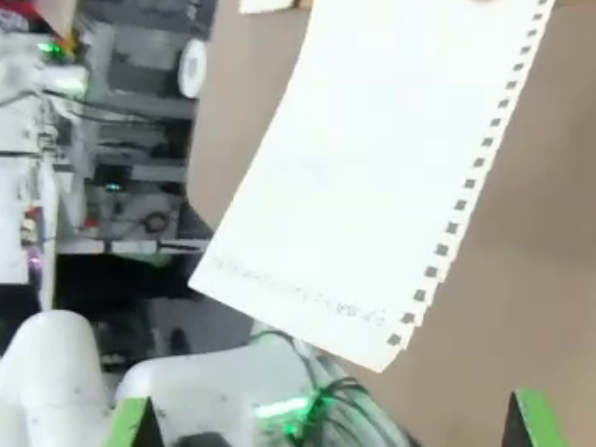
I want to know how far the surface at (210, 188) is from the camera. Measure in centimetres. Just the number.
81.3
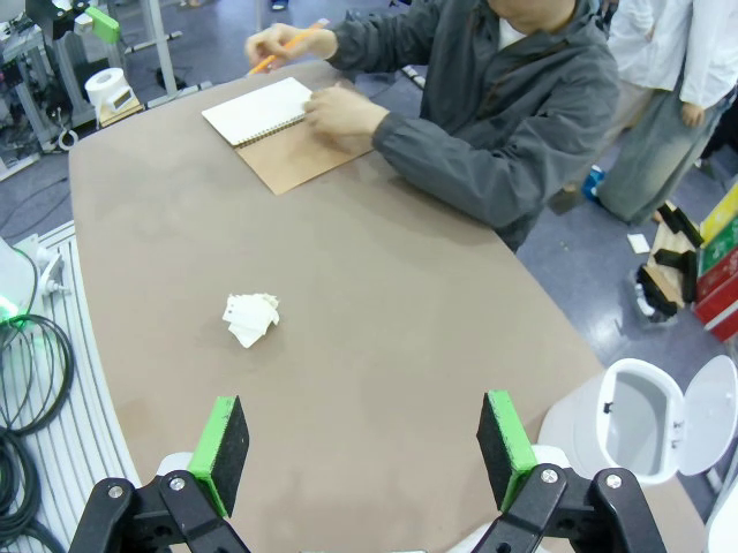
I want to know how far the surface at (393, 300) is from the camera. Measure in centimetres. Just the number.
55.2
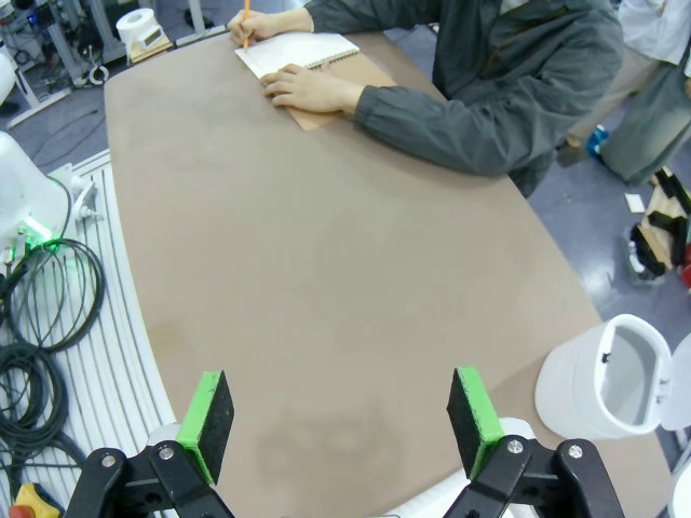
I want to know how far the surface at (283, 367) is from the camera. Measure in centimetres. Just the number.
46.0
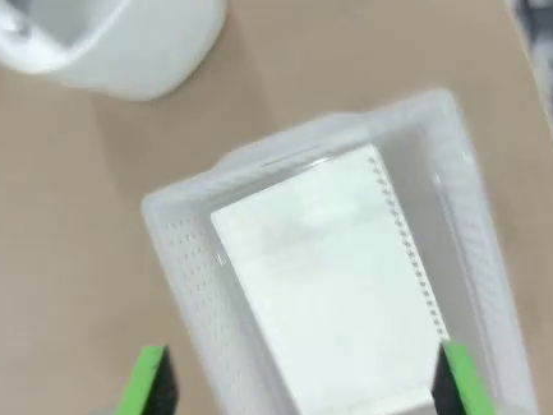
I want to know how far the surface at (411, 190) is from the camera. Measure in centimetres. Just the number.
34.0
